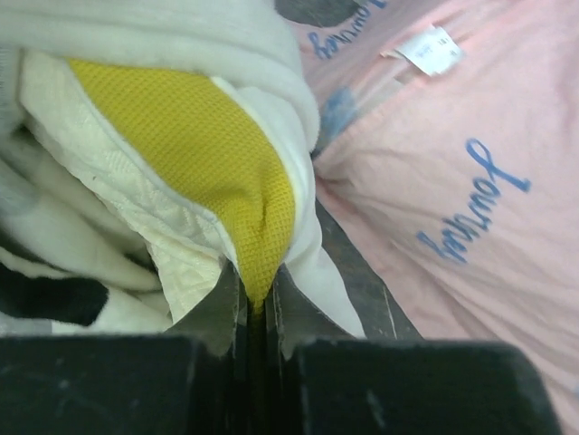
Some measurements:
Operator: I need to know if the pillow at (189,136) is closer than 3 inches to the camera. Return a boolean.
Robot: False
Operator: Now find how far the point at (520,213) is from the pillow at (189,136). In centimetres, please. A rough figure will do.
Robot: Just about 31 centimetres.
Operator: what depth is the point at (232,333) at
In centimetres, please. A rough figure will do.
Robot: It's 8 centimetres away.
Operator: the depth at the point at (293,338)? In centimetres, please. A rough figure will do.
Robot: Roughly 7 centimetres.
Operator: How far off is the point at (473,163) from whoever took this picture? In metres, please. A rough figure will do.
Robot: Depth: 0.33 metres.
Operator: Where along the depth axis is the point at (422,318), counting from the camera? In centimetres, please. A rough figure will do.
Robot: The camera is 46 centimetres from the point at (422,318).
